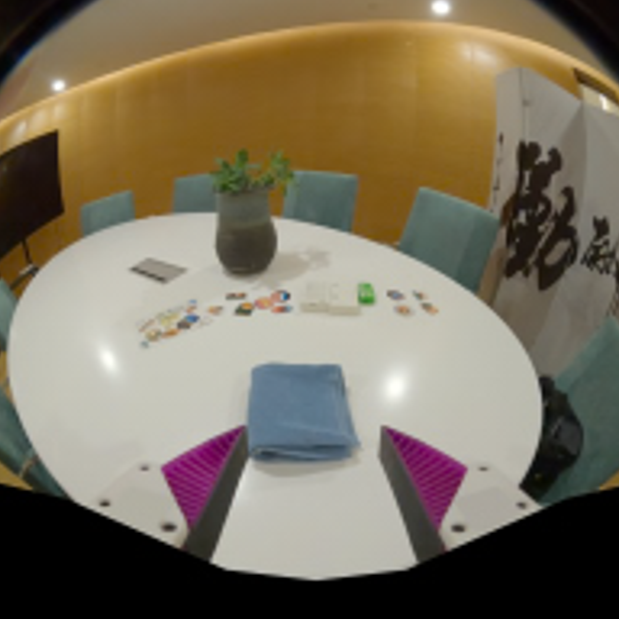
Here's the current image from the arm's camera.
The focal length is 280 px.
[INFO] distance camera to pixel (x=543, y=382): 25.0 in
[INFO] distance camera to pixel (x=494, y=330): 26.9 in
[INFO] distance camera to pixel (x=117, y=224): 67.9 in
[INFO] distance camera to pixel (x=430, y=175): 87.7 in
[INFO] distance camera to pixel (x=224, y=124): 100.1 in
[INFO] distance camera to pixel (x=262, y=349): 24.2 in
